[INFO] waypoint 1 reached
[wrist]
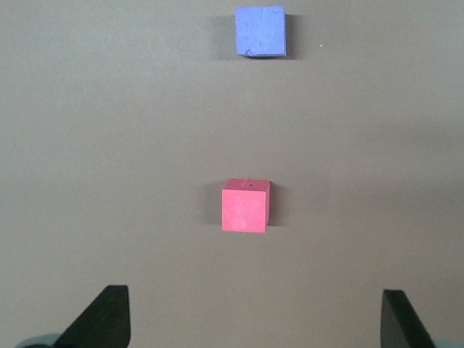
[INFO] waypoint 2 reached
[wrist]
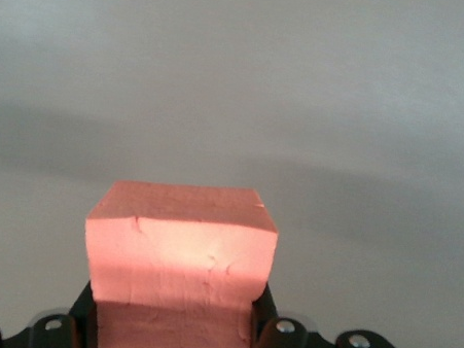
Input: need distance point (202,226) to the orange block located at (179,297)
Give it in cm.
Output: 2.5 centimeters
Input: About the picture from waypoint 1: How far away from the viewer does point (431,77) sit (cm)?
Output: 56.1 centimeters
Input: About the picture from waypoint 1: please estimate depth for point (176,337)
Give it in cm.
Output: 71.6 centimeters
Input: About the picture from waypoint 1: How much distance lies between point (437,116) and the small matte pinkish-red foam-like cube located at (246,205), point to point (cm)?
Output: 29.6 centimeters
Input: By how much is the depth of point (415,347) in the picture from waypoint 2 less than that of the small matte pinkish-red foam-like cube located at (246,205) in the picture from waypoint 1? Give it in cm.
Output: 10.6 centimeters
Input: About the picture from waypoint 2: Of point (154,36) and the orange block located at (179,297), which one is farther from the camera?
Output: Point (154,36)
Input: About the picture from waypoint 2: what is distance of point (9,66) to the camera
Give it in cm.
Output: 37.2 centimeters
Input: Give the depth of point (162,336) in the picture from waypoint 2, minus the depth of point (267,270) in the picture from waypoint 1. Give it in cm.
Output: -53.3 centimeters
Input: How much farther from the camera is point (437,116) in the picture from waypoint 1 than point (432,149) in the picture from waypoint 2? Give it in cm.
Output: 15.0 centimeters
